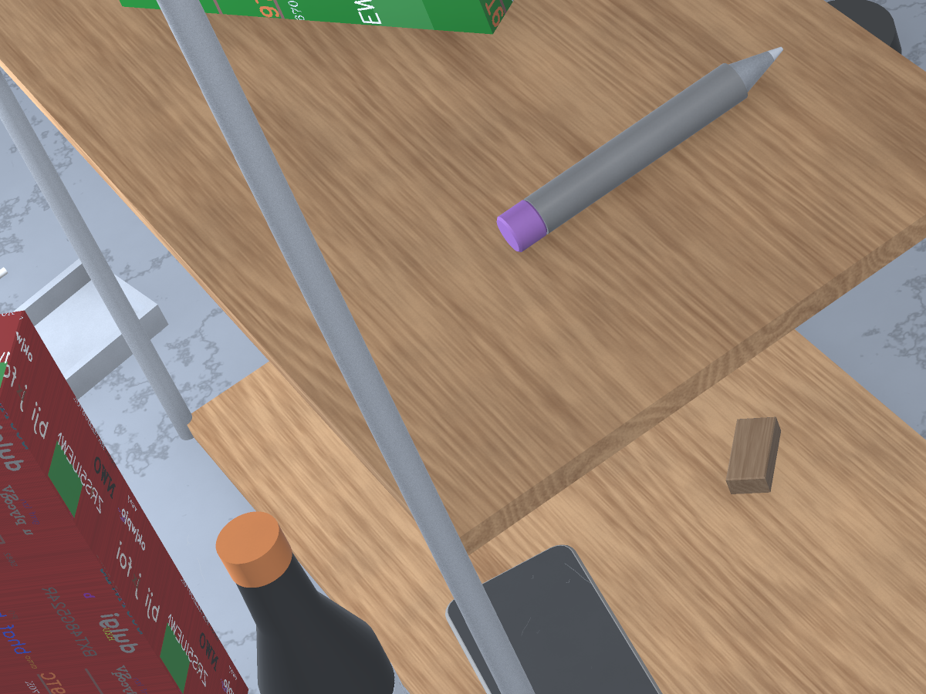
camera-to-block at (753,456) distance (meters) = 1.56
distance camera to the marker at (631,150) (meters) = 1.26
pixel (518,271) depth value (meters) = 1.25
